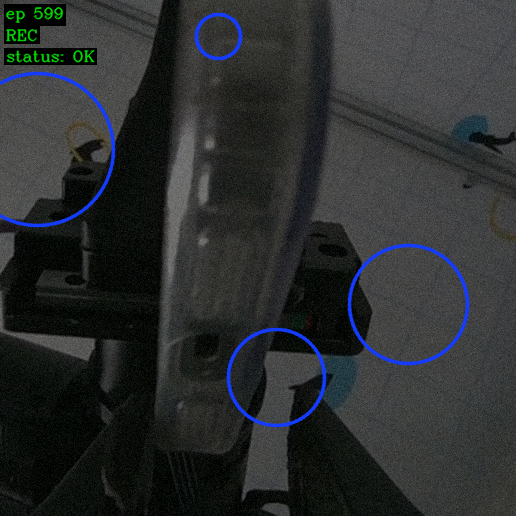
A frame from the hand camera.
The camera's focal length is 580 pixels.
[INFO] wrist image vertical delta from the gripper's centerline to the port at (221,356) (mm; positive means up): +23
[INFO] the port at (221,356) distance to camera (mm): 74
